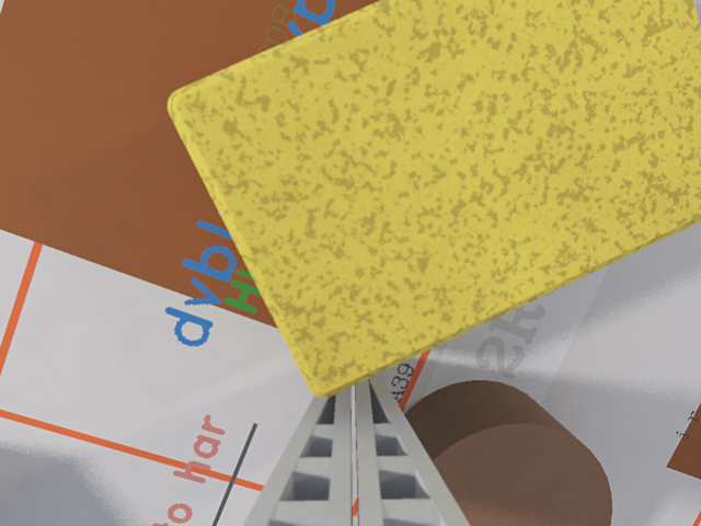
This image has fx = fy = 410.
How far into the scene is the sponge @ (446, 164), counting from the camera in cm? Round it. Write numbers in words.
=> Seven centimetres.
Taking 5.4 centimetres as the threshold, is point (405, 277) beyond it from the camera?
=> Yes.
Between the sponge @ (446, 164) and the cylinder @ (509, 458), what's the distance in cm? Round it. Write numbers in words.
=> Seven centimetres.
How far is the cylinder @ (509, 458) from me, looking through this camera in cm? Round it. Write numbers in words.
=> Nine centimetres.
